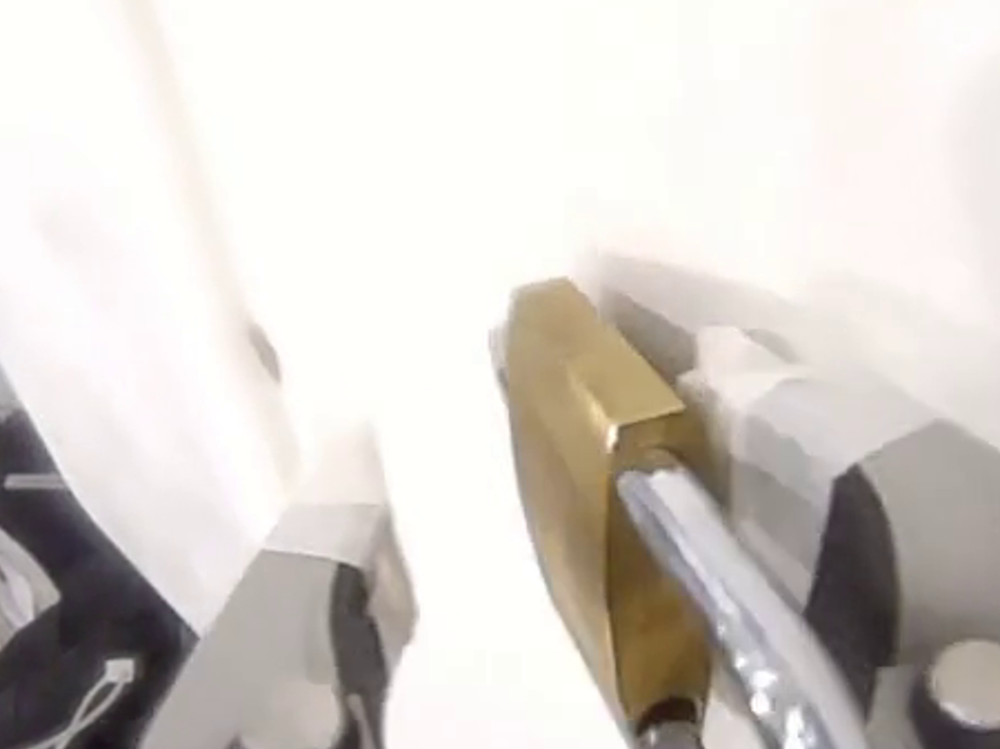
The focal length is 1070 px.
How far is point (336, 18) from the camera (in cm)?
13.1
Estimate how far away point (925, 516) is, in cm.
8.2
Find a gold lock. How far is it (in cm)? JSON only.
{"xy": [590, 412], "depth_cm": 9.9}
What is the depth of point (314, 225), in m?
0.168
